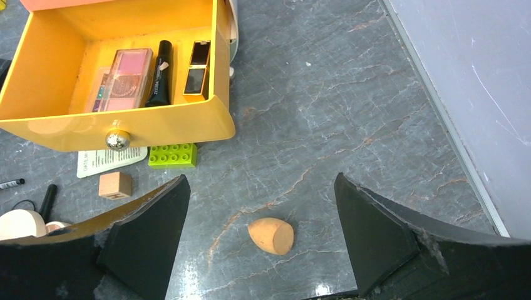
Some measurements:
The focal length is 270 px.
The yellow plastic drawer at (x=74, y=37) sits 353mm from the gripper's fingertips.
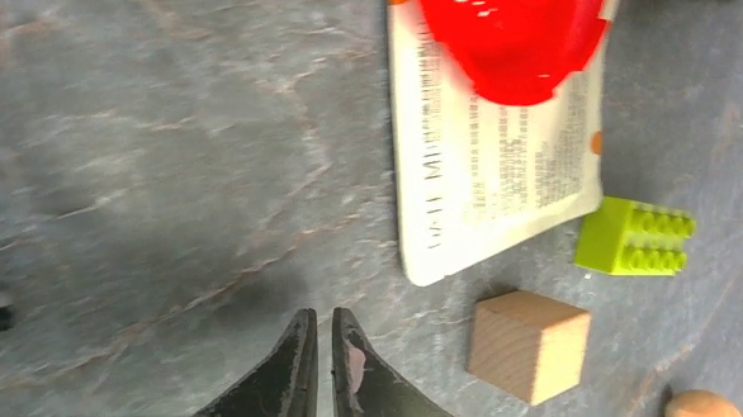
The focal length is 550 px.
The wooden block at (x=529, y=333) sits 79mm from the gripper's fingertips.
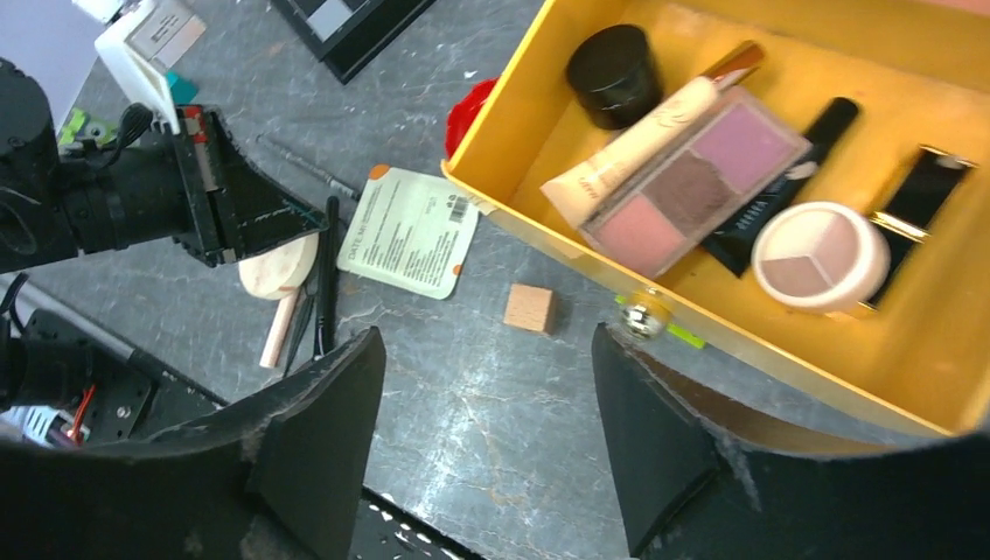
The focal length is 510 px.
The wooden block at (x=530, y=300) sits 205mm from the gripper's fingertips.
